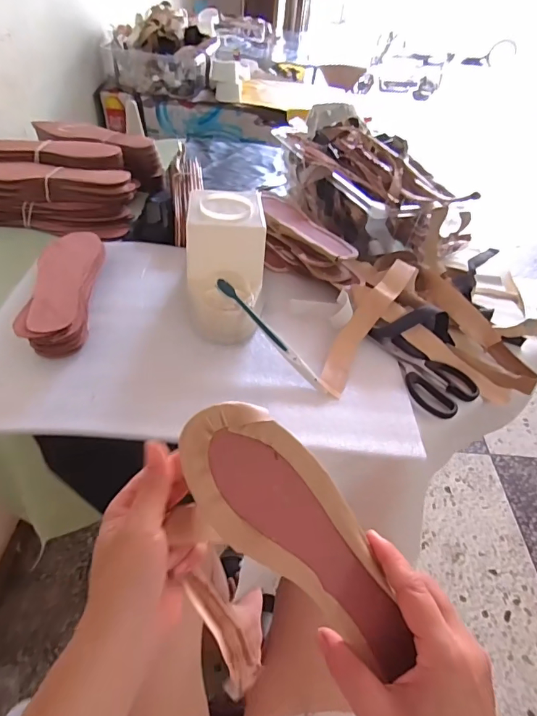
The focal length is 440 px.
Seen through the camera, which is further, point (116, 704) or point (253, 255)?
point (253, 255)

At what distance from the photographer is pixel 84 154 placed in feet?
2.542

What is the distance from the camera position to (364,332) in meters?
0.549

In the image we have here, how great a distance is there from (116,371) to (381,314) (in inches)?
12.63

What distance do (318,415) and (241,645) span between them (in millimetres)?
219

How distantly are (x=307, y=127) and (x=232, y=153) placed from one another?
26.8cm

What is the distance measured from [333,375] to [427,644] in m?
0.294

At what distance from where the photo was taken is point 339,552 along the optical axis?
11.06 inches

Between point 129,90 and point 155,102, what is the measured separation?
3.46 inches

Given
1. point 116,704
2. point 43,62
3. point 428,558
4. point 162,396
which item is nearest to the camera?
point 116,704

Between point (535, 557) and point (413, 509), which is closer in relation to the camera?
point (413, 509)

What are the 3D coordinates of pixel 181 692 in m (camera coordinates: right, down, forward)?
(-0.090, 0.348, 0.453)

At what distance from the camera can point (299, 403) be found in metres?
0.471

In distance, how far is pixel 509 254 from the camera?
7.271ft

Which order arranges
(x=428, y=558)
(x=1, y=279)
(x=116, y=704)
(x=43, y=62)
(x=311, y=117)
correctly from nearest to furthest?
(x=116, y=704), (x=1, y=279), (x=311, y=117), (x=43, y=62), (x=428, y=558)

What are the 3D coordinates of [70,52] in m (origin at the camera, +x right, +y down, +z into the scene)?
(-0.460, -0.707, 1.009)

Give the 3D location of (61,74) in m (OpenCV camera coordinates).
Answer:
(-0.470, -0.644, 0.989)

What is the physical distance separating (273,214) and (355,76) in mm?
1807

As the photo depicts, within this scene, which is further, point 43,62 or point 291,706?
point 43,62

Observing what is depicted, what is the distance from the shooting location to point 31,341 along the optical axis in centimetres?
49.3

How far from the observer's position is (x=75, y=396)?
442 mm

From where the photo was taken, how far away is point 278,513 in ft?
0.905

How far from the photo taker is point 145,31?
3.834 feet
